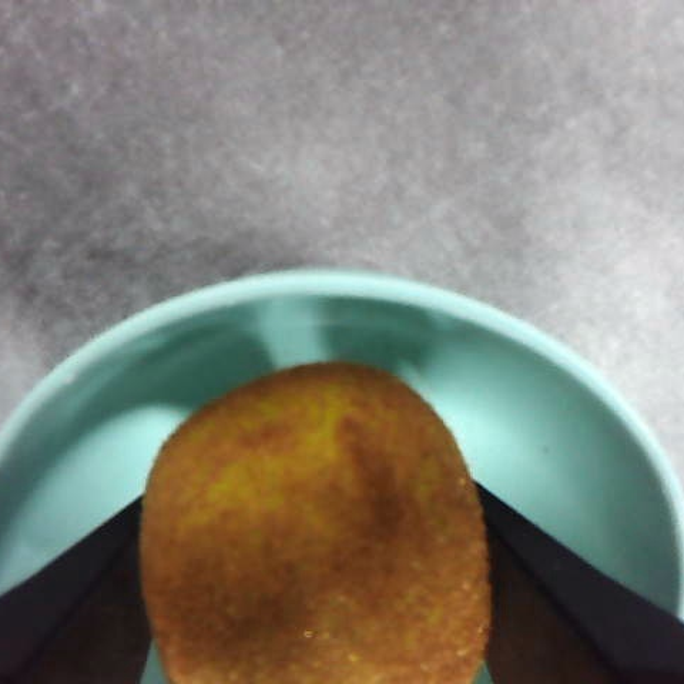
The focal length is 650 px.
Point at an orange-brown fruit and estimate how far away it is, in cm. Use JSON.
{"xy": [314, 542], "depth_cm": 7.9}
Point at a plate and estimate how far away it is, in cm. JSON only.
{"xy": [545, 433], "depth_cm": 12.4}
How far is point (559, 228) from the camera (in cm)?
14.3
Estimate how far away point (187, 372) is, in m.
0.12
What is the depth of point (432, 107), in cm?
13.5
